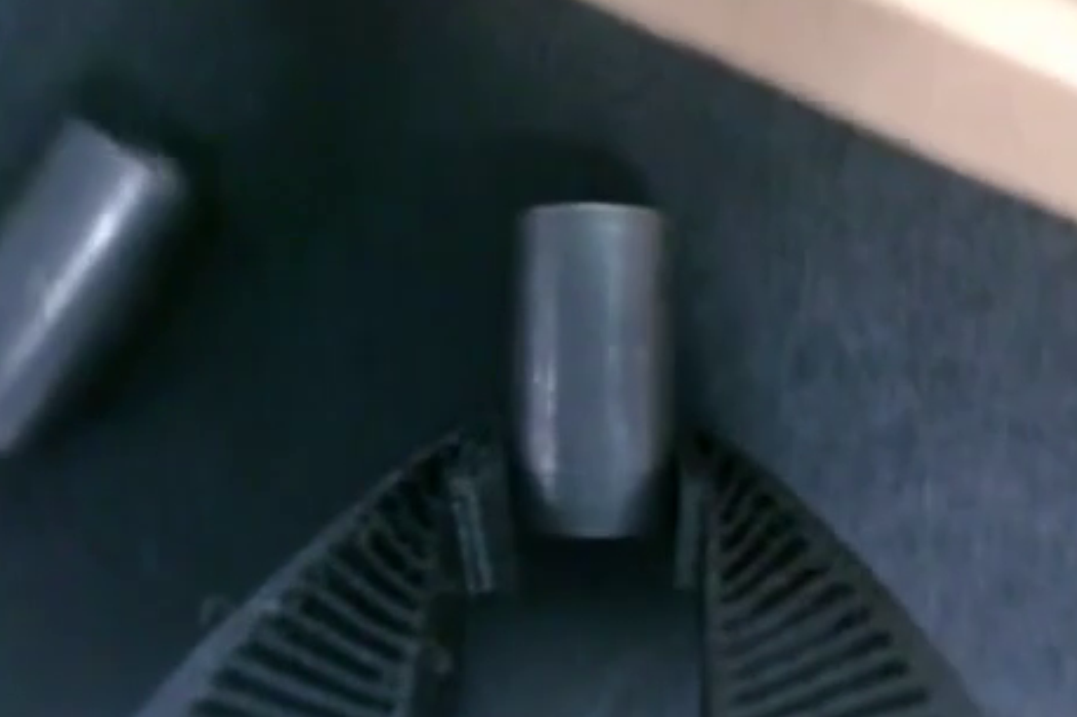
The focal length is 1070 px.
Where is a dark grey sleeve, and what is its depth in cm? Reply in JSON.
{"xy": [591, 360], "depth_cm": 12.1}
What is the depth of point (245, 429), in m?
0.148
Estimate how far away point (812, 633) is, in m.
0.095
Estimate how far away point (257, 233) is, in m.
0.150
